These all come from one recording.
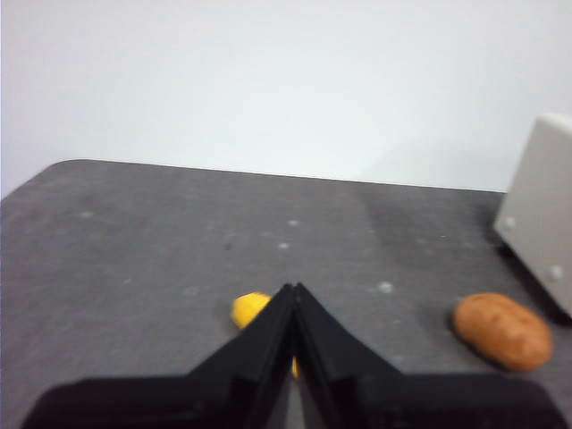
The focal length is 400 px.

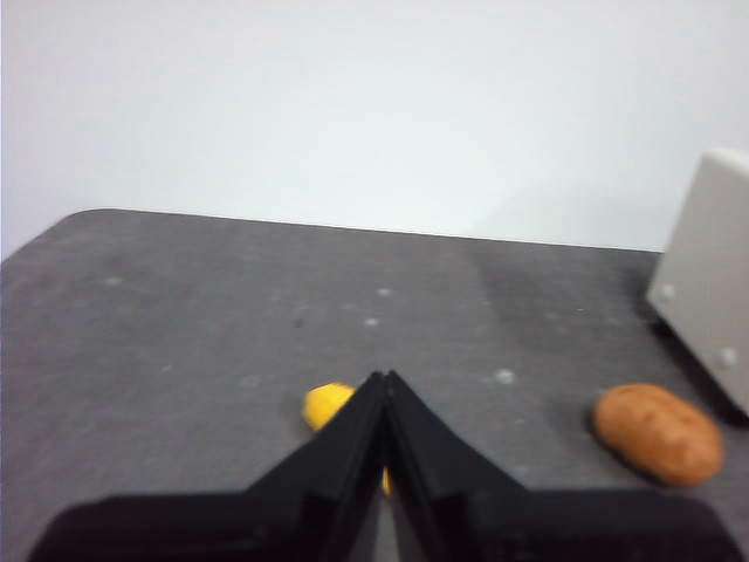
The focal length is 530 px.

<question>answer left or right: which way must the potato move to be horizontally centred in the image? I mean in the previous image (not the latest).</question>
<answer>left</answer>
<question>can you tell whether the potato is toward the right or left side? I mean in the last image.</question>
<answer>right</answer>
